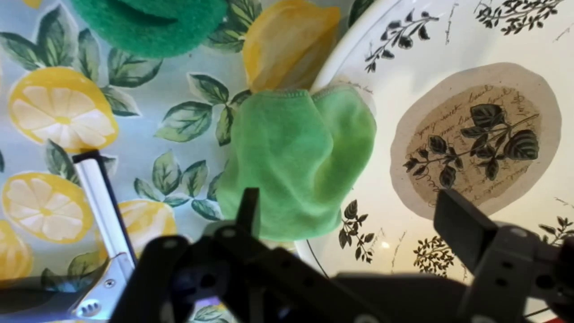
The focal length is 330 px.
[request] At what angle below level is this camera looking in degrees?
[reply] 65°
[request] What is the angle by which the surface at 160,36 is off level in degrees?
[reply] 2°
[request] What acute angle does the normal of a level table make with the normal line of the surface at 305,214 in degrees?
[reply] 15°
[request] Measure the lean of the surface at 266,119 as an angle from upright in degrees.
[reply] 38°
